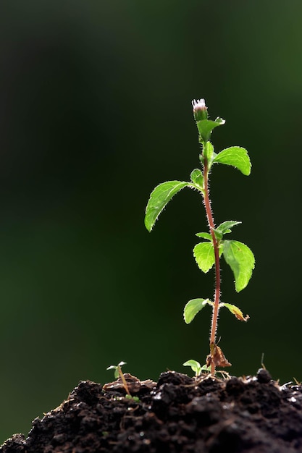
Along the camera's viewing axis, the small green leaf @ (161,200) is 26.7 cm out.
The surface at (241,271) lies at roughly 25.8 cm from the camera.
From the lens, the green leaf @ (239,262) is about 25.6 cm away.
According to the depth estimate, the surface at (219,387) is 24.0 cm from the camera.
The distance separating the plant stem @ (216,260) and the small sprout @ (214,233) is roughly 0.9 cm.
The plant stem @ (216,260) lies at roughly 26.6 cm from the camera.
